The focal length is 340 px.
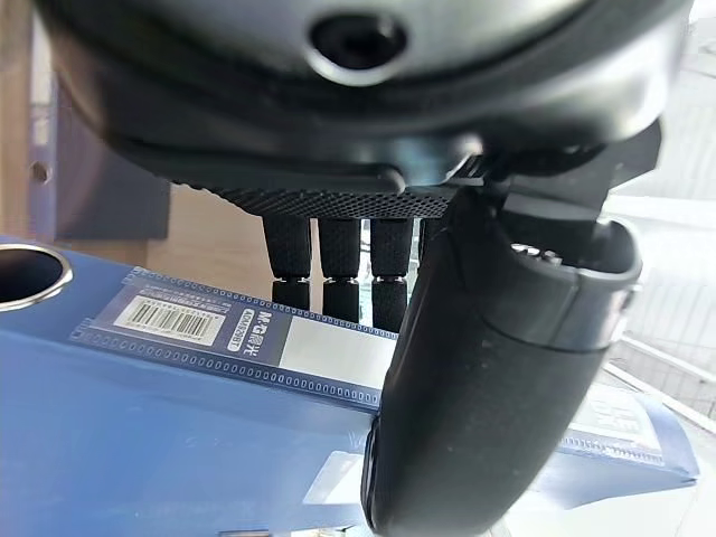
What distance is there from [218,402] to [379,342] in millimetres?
52

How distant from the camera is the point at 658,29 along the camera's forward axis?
0.04 m

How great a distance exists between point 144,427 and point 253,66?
4.26 inches

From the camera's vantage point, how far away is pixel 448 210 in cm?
6.5

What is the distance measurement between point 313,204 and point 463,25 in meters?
0.06

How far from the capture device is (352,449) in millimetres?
106

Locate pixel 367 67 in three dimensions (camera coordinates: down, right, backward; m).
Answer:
(-0.028, -0.001, -0.045)

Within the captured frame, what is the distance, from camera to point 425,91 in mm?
47

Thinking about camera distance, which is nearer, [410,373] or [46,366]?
[410,373]

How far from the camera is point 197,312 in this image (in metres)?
0.11

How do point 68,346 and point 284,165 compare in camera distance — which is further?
point 68,346

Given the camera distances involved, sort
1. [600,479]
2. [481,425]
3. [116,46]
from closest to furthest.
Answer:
1. [116,46]
2. [481,425]
3. [600,479]

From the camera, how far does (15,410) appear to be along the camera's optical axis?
3.88 inches

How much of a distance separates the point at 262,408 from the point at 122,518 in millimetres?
84

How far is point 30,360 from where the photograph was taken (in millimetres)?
96

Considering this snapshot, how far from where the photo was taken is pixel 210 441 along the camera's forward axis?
0.345 ft

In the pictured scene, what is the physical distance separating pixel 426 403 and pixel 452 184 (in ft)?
0.14

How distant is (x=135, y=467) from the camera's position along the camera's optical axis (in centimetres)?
11.2

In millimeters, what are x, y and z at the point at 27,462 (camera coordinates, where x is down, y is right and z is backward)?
(58, -111, -107)

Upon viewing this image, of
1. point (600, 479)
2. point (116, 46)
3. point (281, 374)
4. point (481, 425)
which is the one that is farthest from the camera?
point (600, 479)

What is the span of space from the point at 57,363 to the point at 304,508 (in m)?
0.09

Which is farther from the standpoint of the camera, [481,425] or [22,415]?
[22,415]

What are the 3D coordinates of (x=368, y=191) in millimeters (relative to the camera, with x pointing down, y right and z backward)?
(-17, -1, -64)
